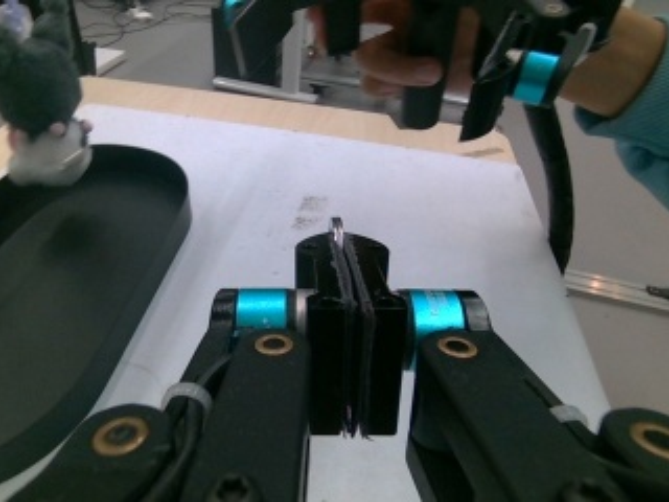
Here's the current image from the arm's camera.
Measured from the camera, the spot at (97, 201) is 378 millimeters away.
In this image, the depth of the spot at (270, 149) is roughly 478 millimeters.
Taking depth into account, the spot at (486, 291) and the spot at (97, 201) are 332 millimeters apart.
